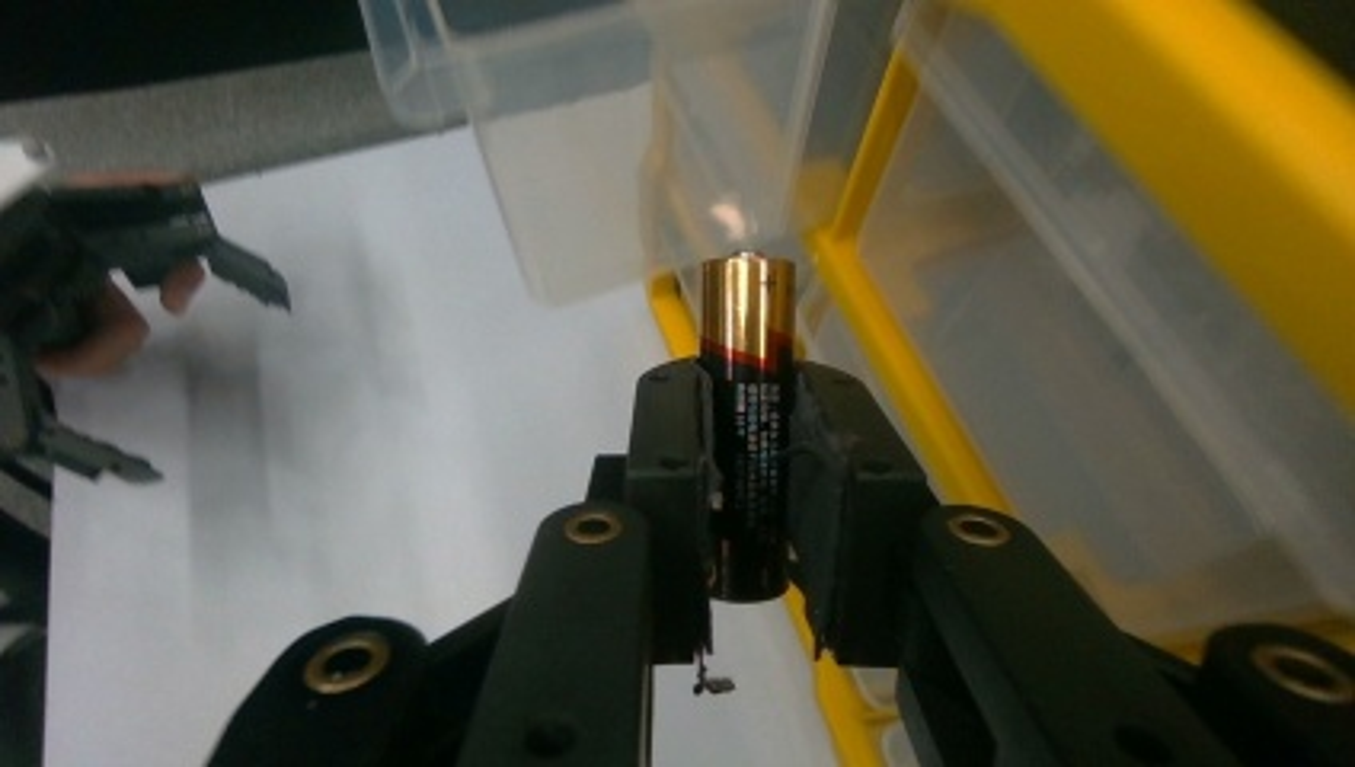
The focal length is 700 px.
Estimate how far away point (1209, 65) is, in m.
0.08
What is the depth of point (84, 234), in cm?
30.0
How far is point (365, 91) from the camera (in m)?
1.40
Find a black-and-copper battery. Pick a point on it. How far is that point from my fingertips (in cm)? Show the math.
Where the fingertips would meet: pixel (731, 423), depth ≈ 11.2 cm
Black-and-copper battery: pixel (746, 279), depth ≈ 10.8 cm
Forward = object depth − fingertip depth = 10.8 − 11.2 = -0.4 cm
Right of the fingertips ≈ 0.2 cm
Down from the fingertips ≈ -2.2 cm
Distance = √(forward² + right² + down²) = √((-0.4)² + 0.2² + (-2.2)²) = 2.2 cm
